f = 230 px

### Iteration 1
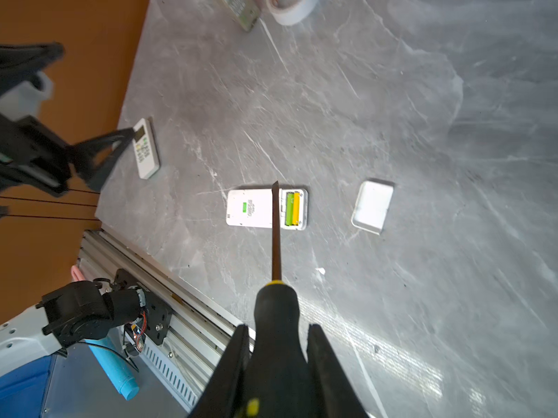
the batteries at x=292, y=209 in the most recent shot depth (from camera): 333 millimetres.
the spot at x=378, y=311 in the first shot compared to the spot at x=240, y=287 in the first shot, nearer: The spot at x=378, y=311 in the first shot.

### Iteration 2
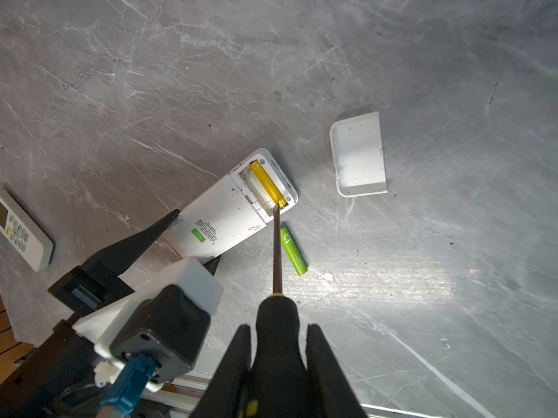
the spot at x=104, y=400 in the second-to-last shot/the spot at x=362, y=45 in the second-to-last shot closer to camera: The spot at x=362, y=45 in the second-to-last shot.
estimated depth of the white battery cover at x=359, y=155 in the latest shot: 184 millimetres.
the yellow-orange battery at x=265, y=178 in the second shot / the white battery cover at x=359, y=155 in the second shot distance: 77 millimetres.
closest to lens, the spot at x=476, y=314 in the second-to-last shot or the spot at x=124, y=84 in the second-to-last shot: The spot at x=476, y=314 in the second-to-last shot.
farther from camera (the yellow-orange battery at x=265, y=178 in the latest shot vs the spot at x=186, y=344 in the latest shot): The yellow-orange battery at x=265, y=178 in the latest shot.
